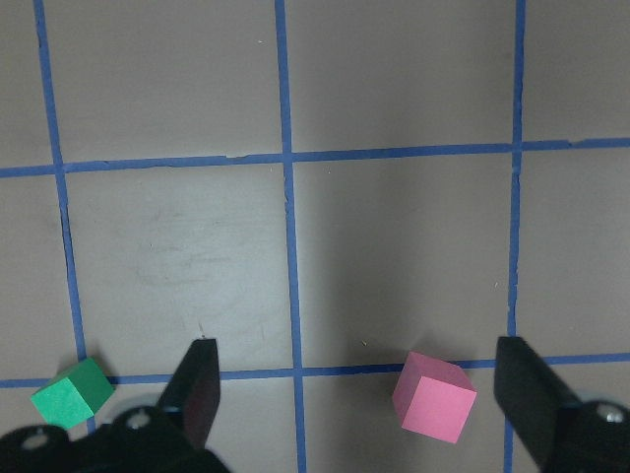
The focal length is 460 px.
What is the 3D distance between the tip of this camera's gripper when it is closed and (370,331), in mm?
357

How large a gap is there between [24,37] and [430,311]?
504 millimetres

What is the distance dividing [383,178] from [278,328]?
19.8 cm

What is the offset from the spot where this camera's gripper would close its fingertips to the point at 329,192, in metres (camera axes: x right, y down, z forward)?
(-0.005, -0.083, 0.324)

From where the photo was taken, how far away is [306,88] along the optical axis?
1.530 ft

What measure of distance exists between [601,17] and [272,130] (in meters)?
0.349

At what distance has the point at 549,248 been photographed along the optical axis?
19.46 inches

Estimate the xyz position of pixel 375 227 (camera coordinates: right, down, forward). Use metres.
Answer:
(0.056, -0.008, 0.489)

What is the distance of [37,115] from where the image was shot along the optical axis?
468 mm

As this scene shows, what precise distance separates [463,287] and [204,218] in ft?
0.944

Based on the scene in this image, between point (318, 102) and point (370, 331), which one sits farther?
point (370, 331)

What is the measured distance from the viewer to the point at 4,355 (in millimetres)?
510

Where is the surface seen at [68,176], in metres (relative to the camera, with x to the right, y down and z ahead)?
(-0.265, -0.060, 0.479)

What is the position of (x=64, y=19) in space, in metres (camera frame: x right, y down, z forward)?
(-0.256, -0.214, 0.454)

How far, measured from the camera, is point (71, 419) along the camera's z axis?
47.2cm

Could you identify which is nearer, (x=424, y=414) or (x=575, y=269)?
(x=424, y=414)

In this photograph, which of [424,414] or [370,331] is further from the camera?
[370,331]

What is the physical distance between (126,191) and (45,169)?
0.086 m

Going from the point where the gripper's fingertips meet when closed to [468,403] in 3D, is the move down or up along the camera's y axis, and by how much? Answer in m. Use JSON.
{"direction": "down", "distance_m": 0.129}

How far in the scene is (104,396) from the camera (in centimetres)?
49.8

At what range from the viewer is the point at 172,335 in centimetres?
50.8

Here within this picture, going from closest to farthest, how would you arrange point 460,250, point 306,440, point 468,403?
point 468,403 → point 460,250 → point 306,440

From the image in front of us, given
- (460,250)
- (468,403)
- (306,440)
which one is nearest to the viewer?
(468,403)

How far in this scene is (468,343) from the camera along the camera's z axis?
510 mm

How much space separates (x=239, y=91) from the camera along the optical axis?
466 mm

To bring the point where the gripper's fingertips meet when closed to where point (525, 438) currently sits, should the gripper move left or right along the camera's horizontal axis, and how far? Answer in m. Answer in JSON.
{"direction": "right", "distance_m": 0.042}

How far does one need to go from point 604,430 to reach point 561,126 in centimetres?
45.2
